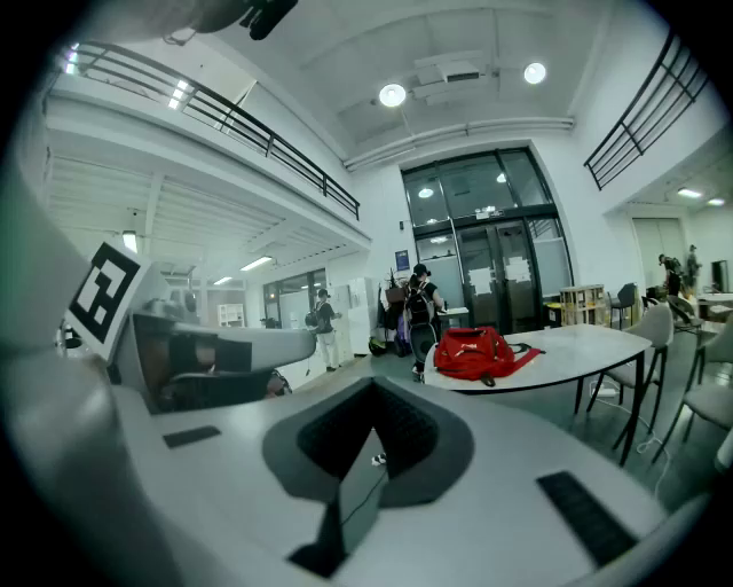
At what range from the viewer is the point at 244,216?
6.977 feet

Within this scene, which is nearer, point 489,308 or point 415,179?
point 489,308

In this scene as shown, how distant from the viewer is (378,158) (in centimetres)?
358.1

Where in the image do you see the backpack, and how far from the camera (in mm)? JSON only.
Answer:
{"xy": [477, 350], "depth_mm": 703}

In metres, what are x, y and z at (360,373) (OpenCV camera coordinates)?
(-0.202, 1.327, 2.705)

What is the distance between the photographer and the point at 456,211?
11.458 ft

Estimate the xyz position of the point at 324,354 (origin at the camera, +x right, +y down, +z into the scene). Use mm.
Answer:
(-988, 1282, 3400)

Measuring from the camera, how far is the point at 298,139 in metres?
2.42

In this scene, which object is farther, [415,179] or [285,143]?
[415,179]

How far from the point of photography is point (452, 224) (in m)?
3.47

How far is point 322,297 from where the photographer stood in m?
3.46

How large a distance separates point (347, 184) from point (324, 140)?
3.771 feet

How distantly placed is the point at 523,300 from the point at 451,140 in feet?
13.17

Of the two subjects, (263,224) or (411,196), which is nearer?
(263,224)

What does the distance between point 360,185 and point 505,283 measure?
4.15 m

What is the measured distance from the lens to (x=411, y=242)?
360.2 cm

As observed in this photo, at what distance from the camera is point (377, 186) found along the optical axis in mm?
3877

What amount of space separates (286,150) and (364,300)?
3151 millimetres
